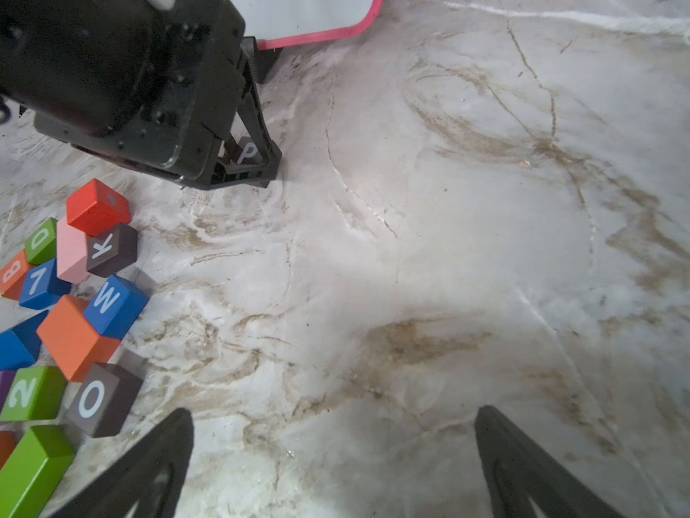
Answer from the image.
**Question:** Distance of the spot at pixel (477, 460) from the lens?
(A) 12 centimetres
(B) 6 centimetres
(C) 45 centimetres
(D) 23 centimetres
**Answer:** A

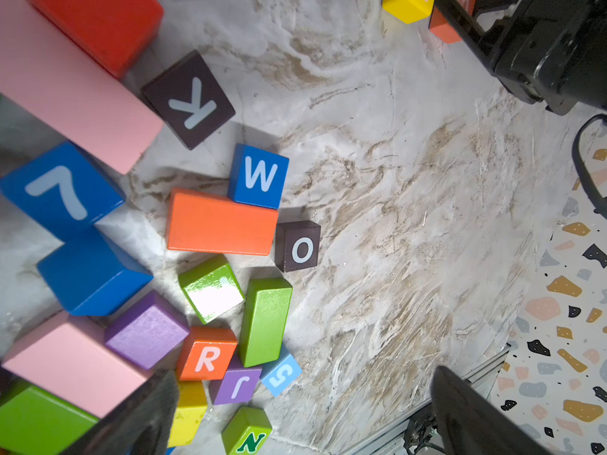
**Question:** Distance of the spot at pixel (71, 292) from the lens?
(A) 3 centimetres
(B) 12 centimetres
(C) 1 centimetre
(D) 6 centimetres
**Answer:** B

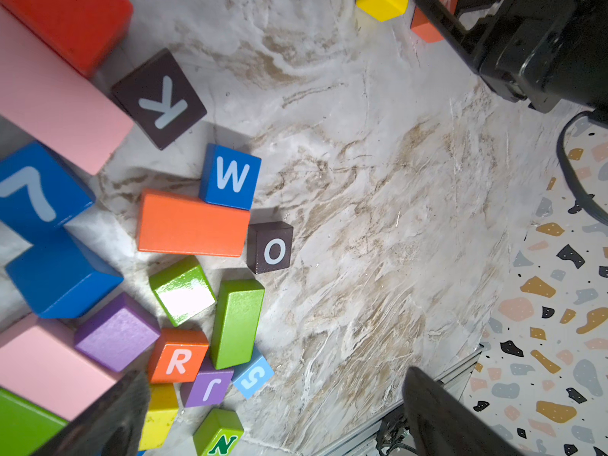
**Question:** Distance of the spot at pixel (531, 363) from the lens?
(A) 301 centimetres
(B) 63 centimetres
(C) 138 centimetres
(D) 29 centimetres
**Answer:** B

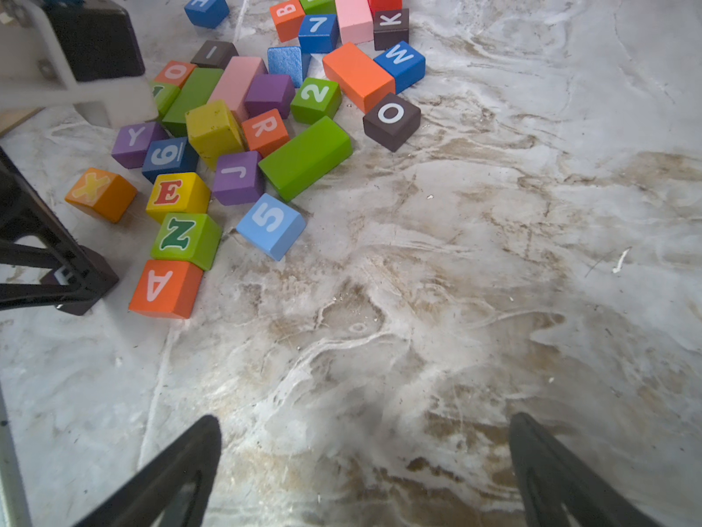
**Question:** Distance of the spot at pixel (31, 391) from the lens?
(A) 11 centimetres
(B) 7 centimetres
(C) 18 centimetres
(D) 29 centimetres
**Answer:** C

